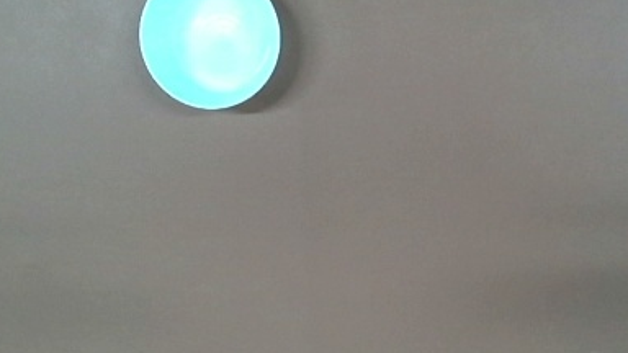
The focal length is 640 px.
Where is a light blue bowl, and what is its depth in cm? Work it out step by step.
Position in the image: (211, 36)
Edge pixels: (139, 36), (278, 36)
Size in the image = 278 - 139 = 139 px
Physical size: about 11.8 cm
Distance = focal length * physical size / size in the image = 640 * 11.8 / 139 = 54.3 cm
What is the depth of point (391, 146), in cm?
58.3
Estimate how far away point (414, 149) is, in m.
0.583
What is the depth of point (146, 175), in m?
0.599
